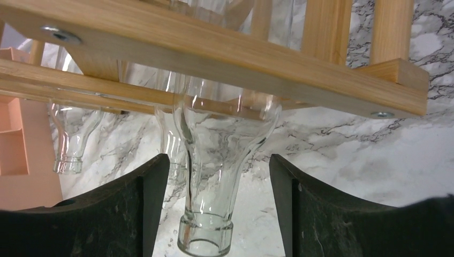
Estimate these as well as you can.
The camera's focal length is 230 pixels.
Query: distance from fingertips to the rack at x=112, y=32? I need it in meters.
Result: 0.110 m
